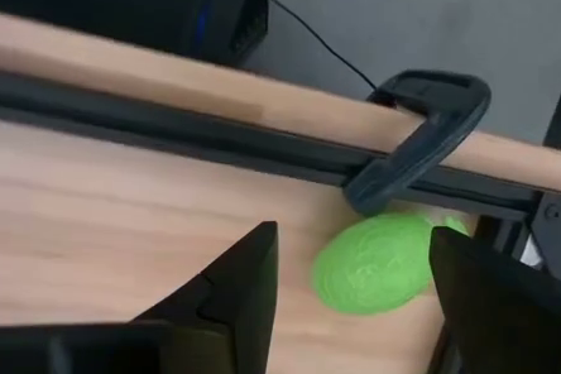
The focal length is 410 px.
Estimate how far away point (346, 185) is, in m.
0.211
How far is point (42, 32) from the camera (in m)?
0.194
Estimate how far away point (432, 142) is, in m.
0.198
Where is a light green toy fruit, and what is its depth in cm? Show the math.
Location: (370, 276)
Edges: (373, 217), (373, 312)
Size in pixels = 312 - 217 = 95 px
Actual size ~ 4.7 cm
Depth = focal length * actual size / size in pixels = 410 * 4.7 / 95 = 20.3 cm
